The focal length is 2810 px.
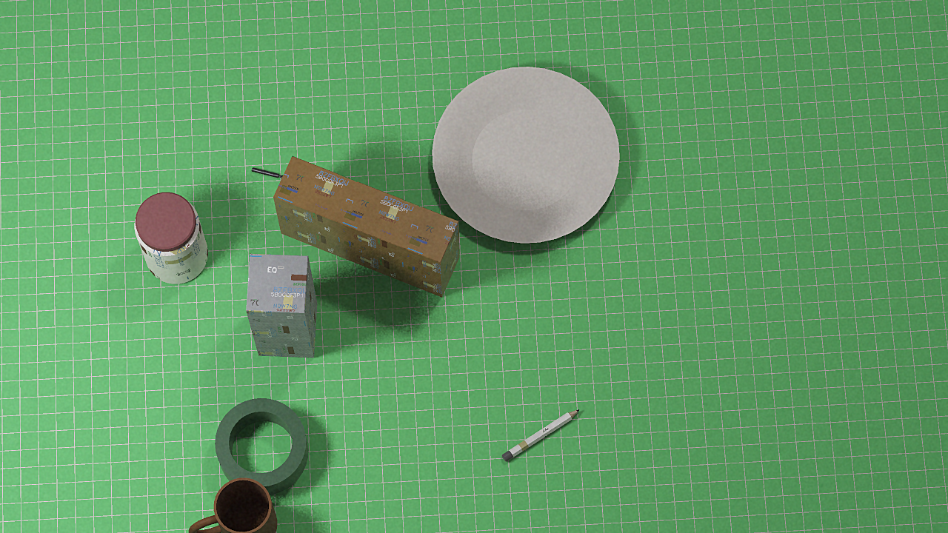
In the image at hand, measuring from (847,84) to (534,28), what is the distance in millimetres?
403

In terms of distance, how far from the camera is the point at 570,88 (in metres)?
3.53

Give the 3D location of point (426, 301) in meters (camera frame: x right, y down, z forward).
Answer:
(-0.059, 0.043, 3.467)

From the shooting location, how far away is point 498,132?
3.53m

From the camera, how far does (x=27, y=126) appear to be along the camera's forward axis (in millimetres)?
3536

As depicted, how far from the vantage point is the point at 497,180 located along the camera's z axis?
11.514ft

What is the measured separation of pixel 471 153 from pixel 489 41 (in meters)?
0.15

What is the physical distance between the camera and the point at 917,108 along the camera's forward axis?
3542 millimetres

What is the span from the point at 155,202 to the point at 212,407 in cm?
26.6

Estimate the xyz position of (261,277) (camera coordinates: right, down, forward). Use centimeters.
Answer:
(-24.8, 1.3, 327.1)

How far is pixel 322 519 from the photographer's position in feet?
11.11

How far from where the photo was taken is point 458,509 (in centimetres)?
338.8

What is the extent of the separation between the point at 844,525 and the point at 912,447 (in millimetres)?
129

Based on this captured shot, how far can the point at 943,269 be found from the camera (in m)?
3.48

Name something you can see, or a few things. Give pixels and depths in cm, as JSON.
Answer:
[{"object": "mug", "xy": [240, 509], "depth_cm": 338.4}]
